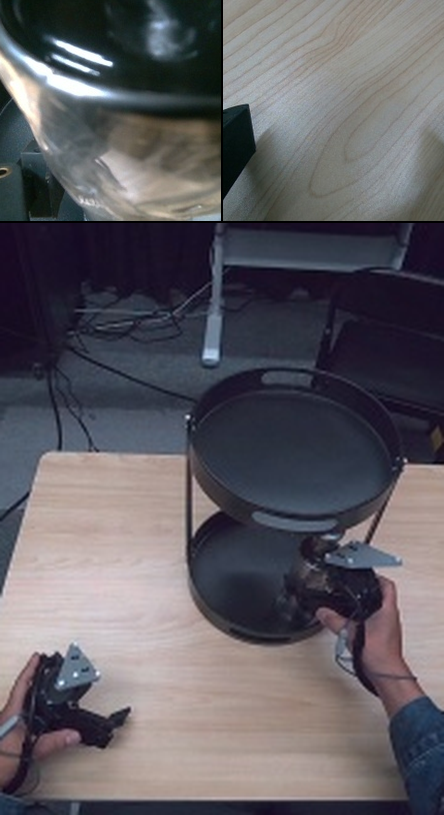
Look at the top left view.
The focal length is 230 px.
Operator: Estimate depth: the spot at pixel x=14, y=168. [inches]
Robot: about 2.6in
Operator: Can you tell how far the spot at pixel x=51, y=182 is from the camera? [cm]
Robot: about 7.3cm
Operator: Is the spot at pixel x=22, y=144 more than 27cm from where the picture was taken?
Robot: no
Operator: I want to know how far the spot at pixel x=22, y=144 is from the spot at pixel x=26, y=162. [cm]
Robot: about 13.8cm
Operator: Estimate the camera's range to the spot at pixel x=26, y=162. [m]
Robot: about 0.073m
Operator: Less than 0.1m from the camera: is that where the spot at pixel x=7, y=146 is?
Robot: no
